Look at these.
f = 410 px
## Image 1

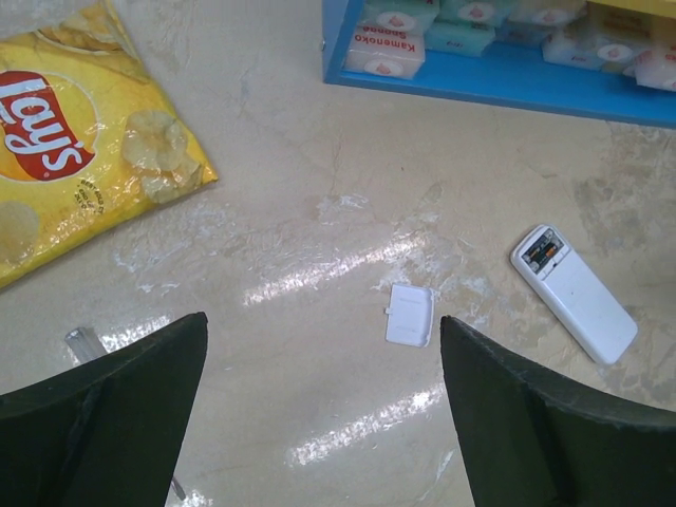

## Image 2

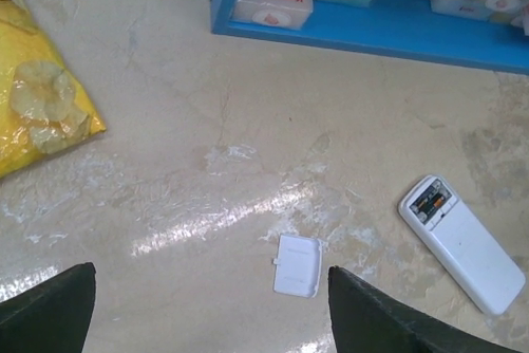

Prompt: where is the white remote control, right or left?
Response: right

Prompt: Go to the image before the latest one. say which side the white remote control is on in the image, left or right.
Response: right

